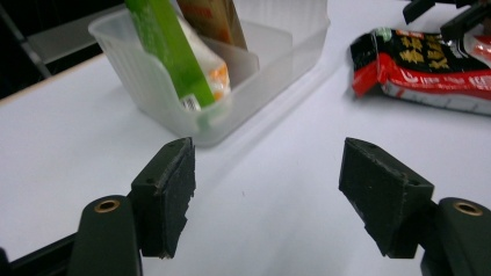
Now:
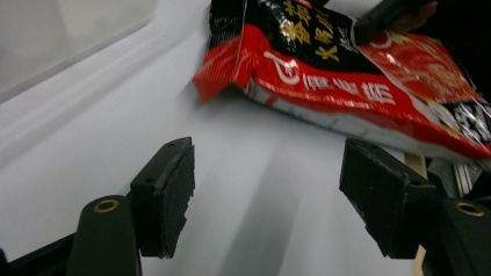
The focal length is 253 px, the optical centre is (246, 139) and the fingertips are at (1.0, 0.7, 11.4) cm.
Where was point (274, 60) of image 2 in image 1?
[400, 70]
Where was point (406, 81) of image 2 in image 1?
out of view
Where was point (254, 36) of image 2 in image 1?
[385, 58]
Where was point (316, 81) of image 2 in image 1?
[430, 80]
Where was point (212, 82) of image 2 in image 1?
[365, 84]
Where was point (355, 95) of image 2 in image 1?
[463, 84]
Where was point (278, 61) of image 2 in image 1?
[403, 71]
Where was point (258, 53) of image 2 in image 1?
[390, 67]
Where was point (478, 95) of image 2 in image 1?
out of view
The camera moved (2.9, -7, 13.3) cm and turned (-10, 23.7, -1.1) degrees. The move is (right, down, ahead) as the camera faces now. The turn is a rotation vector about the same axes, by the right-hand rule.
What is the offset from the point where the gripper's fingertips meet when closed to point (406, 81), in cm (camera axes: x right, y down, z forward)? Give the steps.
In image 1: out of view, so can't triangulate
Estimated depth ≈ 17.3 cm
Right of the camera ≈ 11.1 cm
Down from the camera ≈ -4.0 cm
Offset = (right, down, depth) − fingertips = (11.1, -4.0, 17.3) − (1.0, 0.7, 11.4) = (10.1, -4.7, 5.9) cm
Between the fingers? no
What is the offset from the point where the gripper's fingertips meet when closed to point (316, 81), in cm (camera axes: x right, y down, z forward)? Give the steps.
In image 1: (430, 80)
Lens distortion: small
Without the rotation = (430, 80) rotated by (10, -23.7, 1.1) degrees = (307, 48)
Disparity in y = 48 − 81 = -33 px
Pixels from centre = 48 − 139 = -91 px
Depth = (focal length × move down − pixels from centre × move ahead) ÷ disparity = (253 × (-7) − (-91) × 13.3) ÷ (-33) = (-1771 − (-1210.3)) ÷ (-33) = -560.7 ÷ (-33) = 17.0 cm
Right of the camera = (x − centre x) × depth ÷ focal length = (316 − 246) × 17.0 ÷ 253 = 4.7 cm
Down from the camera = (y − centre y) × depth ÷ focal length = (81 − 139) × 17.0 ÷ 253 = -3.9 cm
Offset = (right, down, depth) − fingertips = (4.7, -3.9, 17.0) − (1.0, 0.7, 11.4) = (3.7, -4.6, 5.6) cm
Between the fingers? no
